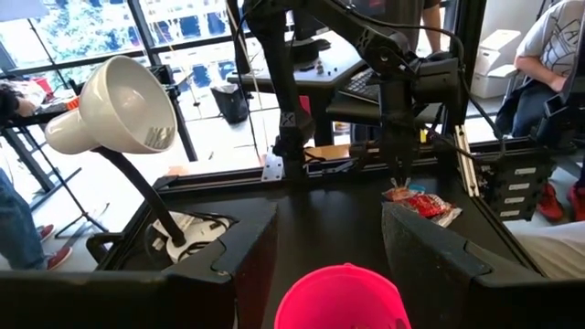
Q1. 200 inches: is pixel [20, 56] farther than that from the camera? Write 1 for yes and 0 for no.
A1. 0

Q2. How far do you reckon pixel [101, 111] is from pixel [326, 74]? Reply in plain English.
A2. Straight line: 29.6 inches.

Q3. Pixel [441, 218] from pixel [65, 93], distance? Reply in plain English.
A3. Somewhere around 103.3 inches.

